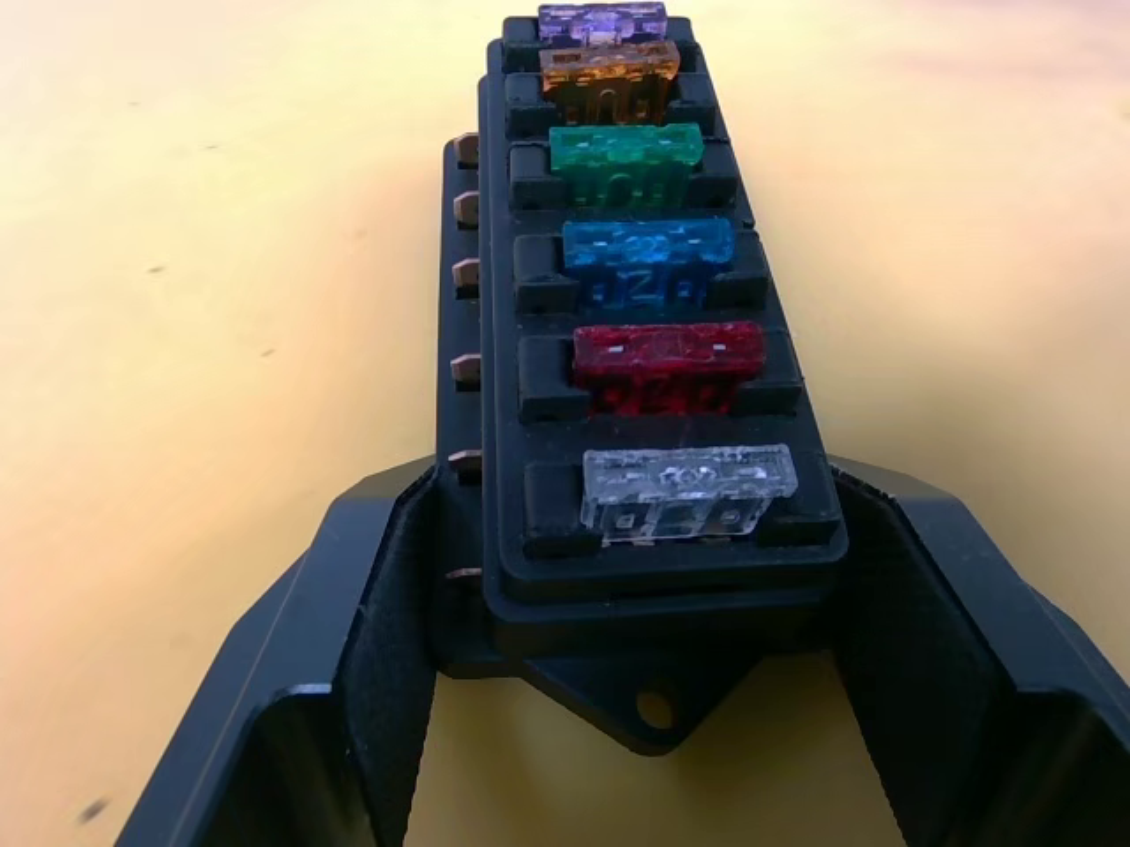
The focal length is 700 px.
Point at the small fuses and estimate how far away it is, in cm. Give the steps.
Location: (647, 263)
Edges: (564, 268), (732, 263)
Size in the image = √((732 - 564)² + (268 - 263)²) = 168 px
True size ≈ 2.2 cm
Distance from the camera = focal length · true size / size in the image = 700 · 2.2 / 168 = 9.2 cm
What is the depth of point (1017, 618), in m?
0.061
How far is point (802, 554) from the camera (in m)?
0.076
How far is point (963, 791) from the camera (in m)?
0.062
